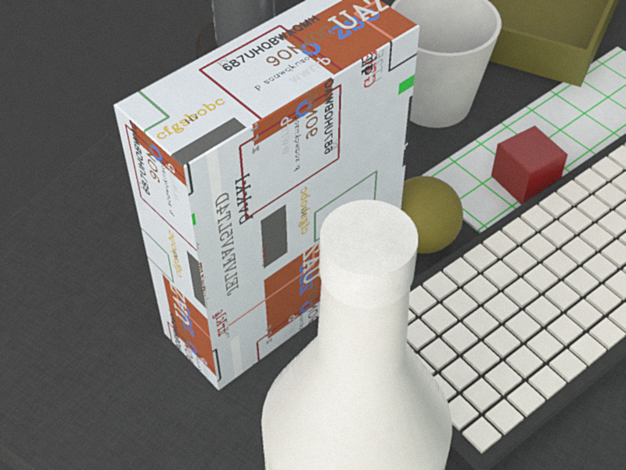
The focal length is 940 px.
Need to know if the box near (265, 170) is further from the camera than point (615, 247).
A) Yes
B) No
B

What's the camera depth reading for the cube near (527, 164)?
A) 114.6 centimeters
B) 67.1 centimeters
B

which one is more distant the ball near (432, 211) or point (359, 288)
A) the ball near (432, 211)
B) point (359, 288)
A

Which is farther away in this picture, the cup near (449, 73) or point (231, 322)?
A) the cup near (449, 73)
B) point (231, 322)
A

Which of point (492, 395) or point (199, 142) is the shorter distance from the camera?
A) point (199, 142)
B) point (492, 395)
A

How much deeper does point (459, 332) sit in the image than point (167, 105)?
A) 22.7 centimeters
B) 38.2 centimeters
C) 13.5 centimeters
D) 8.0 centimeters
C

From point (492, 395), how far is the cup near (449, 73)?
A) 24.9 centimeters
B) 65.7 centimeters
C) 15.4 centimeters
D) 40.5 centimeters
A

